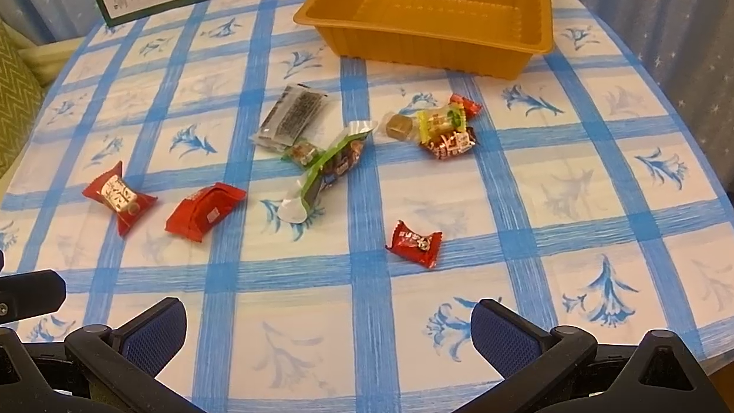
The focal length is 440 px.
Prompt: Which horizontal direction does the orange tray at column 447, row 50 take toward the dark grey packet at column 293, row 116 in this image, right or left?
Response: Left.

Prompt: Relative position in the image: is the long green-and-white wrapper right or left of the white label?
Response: Right.

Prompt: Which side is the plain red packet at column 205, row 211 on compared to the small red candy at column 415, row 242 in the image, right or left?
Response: Left.

